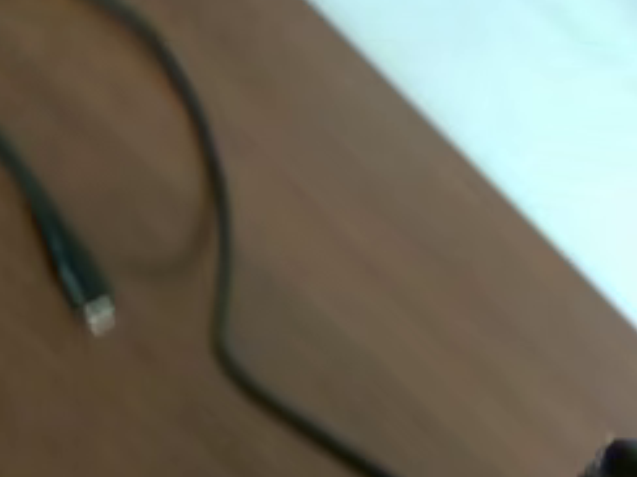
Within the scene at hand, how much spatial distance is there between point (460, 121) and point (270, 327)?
0.179 m

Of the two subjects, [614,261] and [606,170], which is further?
[614,261]

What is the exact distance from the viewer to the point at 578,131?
0.442 meters

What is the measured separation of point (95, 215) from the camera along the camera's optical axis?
11.92 inches

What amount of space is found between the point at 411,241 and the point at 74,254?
182mm

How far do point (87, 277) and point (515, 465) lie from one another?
0.737 feet

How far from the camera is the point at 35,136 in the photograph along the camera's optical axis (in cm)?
29.6

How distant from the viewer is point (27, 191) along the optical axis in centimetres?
28.4

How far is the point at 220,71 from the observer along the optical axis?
0.371 m

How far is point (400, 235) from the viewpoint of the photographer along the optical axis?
16.27 inches

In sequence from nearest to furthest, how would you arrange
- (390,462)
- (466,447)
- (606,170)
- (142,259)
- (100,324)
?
1. (100,324)
2. (142,259)
3. (390,462)
4. (466,447)
5. (606,170)

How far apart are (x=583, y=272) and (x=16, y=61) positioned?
0.340 m

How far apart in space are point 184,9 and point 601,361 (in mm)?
293

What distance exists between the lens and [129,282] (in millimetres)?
302

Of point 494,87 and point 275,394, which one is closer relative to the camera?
point 275,394

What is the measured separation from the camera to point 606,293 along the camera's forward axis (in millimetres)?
513

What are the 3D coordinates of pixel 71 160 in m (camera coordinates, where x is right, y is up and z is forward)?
(-0.091, 0.029, 0.304)

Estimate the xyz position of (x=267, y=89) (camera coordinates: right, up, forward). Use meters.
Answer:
(-0.024, 0.069, 0.388)

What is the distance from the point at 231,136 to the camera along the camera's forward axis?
362mm

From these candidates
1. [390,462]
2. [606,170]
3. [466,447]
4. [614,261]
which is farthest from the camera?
[614,261]

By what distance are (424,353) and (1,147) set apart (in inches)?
8.19

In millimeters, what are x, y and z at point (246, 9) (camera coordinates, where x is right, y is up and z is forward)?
(-35, 110, 399)
